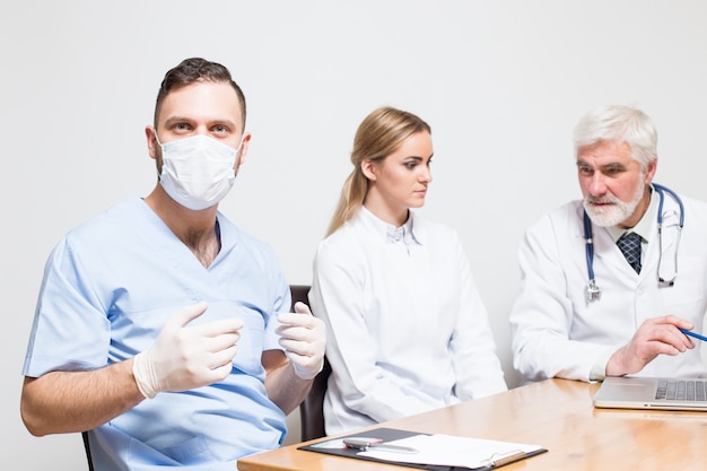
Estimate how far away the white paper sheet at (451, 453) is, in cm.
123.7
